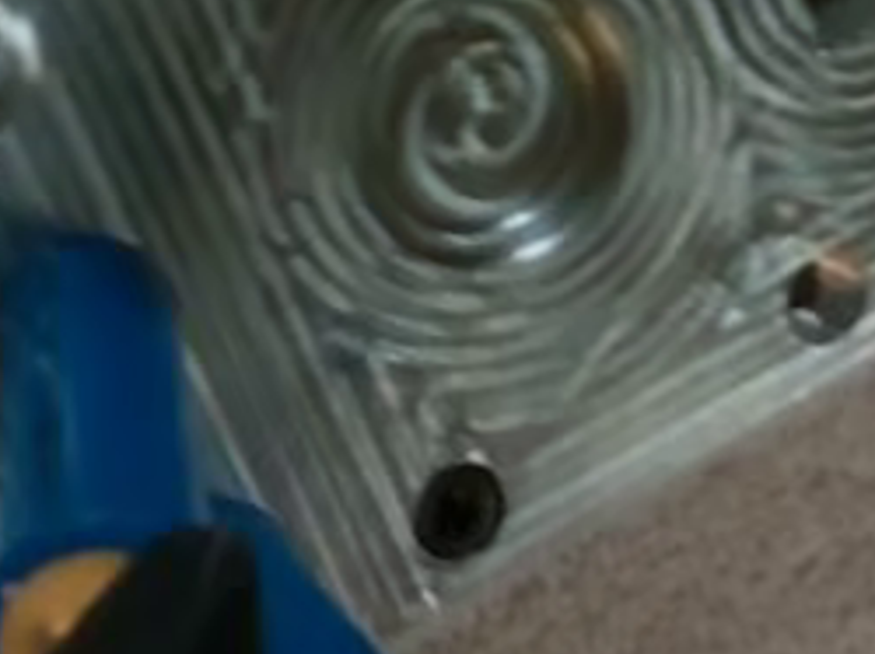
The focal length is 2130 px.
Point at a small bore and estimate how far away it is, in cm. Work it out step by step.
Pixel: (463, 501)
Edges: (460, 466), (460, 561)
Size in pixels = 561 − 466 = 95 px
Actual size ≈ 1.0 cm
Distance = focal length × actual size ÷ size in pixels = 2130 × 1.0 ÷ 95 = 22.4 cm
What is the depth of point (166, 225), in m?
0.206
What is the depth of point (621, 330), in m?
0.227
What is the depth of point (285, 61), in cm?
20.8
